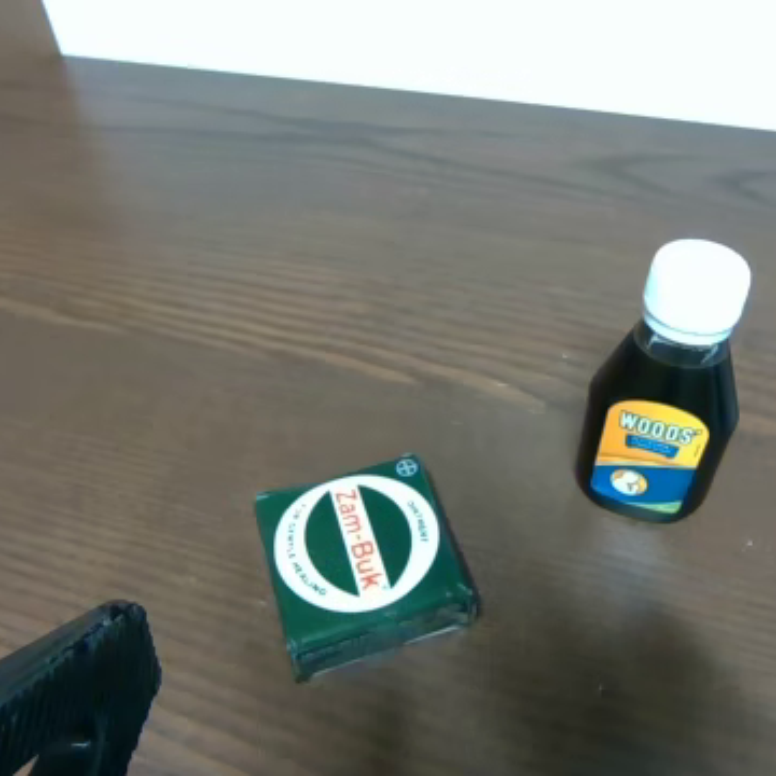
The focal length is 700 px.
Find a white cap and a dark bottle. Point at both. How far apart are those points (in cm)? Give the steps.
White cap: at (701, 272), depth ≈ 21.5 cm
Dark bottle: at (662, 391), depth ≈ 23.6 cm
Offset in the image plane ≈ 3.7 cm
Depth offset = 23.6 − 21.5 = 2.1 cm
Total distance = √(offset in the image plane² + depth offset²) = √(3.7² + 2.1²) = 4.3 cm
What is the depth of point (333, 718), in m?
0.22
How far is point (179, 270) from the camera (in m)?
0.40
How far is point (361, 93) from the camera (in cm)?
59.3
